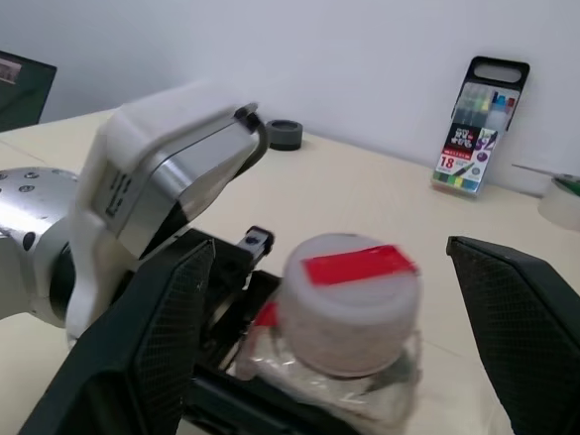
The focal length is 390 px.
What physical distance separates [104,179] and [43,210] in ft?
0.27

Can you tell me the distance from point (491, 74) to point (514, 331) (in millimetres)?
636

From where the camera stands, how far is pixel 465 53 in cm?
61.1

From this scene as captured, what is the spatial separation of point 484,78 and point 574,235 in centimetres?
26.7

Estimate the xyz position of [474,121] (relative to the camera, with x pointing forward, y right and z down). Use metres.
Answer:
(0.585, 0.279, -0.146)

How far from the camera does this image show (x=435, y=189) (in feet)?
2.01

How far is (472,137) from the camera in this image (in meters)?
0.58

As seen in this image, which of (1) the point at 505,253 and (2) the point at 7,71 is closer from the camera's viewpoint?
(1) the point at 505,253

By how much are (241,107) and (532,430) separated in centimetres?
11.0

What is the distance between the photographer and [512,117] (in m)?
0.58

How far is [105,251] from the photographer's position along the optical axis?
0.12m

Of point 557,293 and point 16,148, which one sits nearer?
point 557,293

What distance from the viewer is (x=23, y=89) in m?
0.89

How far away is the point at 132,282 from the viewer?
2.94 inches

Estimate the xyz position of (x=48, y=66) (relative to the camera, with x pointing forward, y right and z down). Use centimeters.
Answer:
(87.8, -54.9, -34.2)

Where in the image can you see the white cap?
[349, 291]

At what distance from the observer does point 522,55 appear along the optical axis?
573 millimetres

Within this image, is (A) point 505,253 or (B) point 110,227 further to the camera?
(B) point 110,227
